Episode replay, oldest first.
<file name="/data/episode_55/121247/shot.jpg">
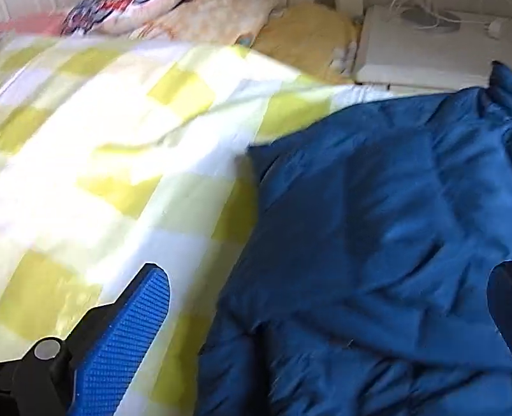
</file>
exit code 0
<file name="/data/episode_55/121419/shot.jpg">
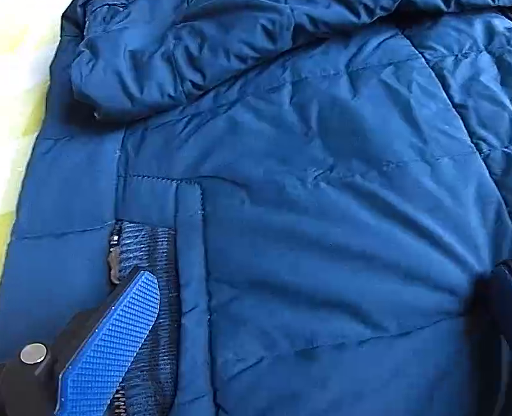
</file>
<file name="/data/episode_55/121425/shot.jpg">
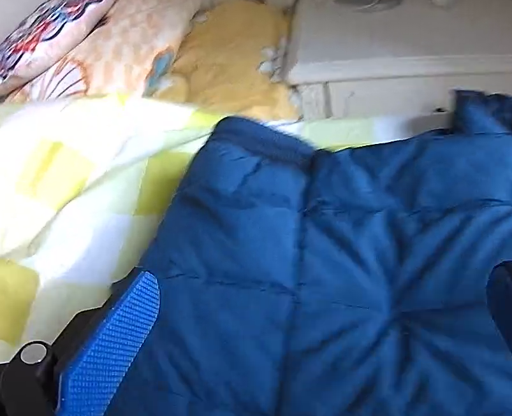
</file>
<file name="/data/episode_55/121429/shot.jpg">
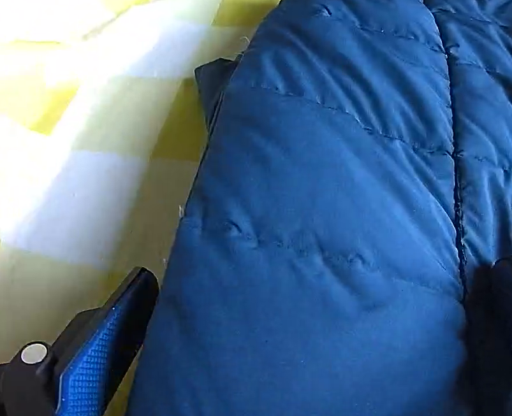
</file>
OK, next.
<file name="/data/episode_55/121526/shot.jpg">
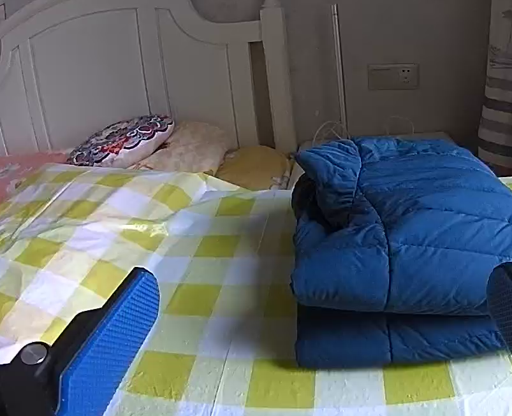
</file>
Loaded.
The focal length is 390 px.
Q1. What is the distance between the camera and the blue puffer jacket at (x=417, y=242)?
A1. 28.5 cm

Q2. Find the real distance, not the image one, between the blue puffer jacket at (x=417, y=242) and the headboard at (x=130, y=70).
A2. 130.5 cm

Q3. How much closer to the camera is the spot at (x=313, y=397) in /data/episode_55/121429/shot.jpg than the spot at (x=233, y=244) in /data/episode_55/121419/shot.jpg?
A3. 4.4 cm

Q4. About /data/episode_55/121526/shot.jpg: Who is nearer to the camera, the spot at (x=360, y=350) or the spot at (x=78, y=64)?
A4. The spot at (x=360, y=350)

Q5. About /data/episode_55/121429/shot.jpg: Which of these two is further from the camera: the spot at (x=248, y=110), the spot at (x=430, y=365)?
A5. The spot at (x=248, y=110)

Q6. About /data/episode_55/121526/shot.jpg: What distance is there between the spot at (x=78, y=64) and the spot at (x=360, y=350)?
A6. 146.5 cm

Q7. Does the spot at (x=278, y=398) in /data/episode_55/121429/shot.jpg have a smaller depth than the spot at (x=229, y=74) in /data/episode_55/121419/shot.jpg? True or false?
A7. True

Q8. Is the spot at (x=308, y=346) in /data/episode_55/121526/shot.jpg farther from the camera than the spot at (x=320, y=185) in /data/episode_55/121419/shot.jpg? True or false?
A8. True

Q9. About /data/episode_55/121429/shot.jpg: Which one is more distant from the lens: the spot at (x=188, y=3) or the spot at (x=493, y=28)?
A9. The spot at (x=188, y=3)

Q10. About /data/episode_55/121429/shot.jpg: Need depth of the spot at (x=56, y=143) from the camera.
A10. 17.8 cm

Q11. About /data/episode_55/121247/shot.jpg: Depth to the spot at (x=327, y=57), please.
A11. 74.5 cm

